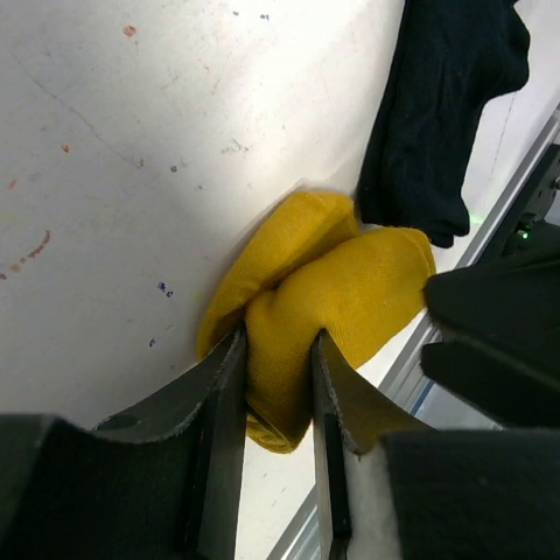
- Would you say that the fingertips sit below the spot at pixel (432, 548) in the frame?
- No.
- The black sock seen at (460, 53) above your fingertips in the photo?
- Yes.
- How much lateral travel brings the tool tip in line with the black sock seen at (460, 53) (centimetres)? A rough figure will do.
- Best guess: 7 cm right.
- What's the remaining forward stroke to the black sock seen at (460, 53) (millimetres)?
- 110 mm.
